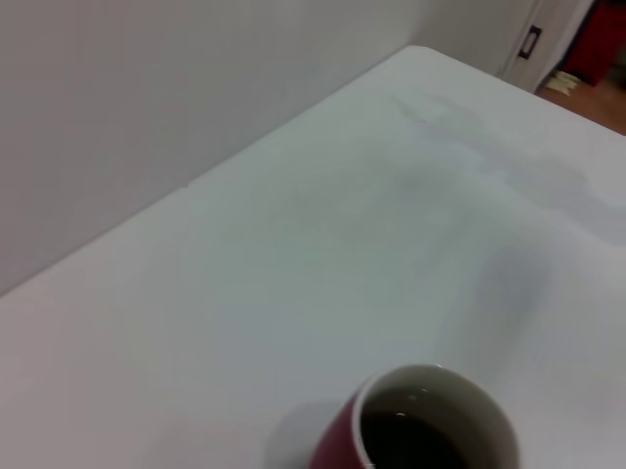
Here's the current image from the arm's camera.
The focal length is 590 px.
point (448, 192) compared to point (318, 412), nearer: Point (318, 412).
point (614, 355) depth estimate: 44.3 centimetres.
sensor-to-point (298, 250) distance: 45.8 centimetres.
